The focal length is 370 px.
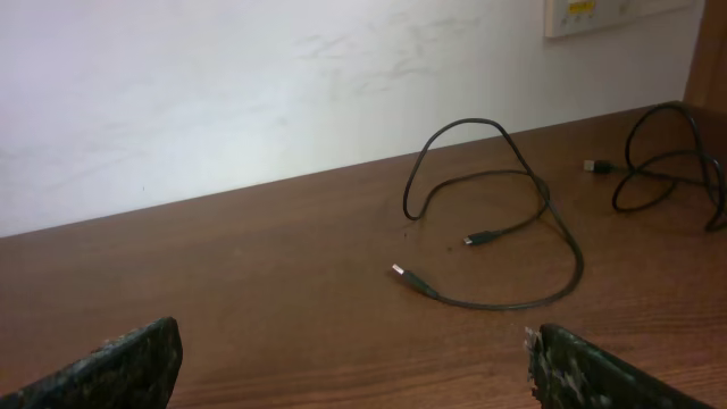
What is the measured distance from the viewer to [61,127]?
1.868 ft

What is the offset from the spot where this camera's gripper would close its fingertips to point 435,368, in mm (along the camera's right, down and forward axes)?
(56, 87, 177)

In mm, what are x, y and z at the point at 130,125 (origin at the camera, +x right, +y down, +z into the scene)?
(-360, -122, 573)

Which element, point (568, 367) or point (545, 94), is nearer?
point (568, 367)

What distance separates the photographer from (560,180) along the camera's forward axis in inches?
18.15

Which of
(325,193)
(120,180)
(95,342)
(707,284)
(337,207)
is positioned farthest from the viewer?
(120,180)

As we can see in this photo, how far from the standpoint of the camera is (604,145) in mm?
516

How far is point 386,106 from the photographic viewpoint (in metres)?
0.58

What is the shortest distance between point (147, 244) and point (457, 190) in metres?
0.44

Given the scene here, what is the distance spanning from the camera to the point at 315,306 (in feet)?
1.16

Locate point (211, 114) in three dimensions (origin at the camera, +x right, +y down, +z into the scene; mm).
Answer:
(-231, -139, 573)

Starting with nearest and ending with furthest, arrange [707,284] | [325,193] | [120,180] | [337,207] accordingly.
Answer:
[707,284], [337,207], [325,193], [120,180]

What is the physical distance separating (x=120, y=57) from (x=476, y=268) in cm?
56.0

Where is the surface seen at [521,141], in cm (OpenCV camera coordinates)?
(25.6, -9.8, 58.3)

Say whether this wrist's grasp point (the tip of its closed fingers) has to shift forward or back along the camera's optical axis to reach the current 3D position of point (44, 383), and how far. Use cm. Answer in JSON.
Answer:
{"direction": "back", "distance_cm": 3.5}

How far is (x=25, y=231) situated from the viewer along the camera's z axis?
653 millimetres

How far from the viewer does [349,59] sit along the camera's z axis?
0.55m

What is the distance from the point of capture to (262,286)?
0.39 metres

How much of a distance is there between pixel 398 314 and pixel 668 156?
41.0 centimetres

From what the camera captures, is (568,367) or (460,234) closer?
(568,367)

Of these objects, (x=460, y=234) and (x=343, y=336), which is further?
(x=460, y=234)

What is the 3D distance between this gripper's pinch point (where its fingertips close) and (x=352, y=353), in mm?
219

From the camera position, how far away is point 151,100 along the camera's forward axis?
557mm

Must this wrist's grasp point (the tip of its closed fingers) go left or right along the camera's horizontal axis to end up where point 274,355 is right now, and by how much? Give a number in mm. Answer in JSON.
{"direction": "left", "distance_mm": 72}

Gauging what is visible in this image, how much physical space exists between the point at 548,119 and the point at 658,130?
148 mm

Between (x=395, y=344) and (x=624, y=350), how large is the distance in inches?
6.36

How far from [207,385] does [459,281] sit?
0.23 m
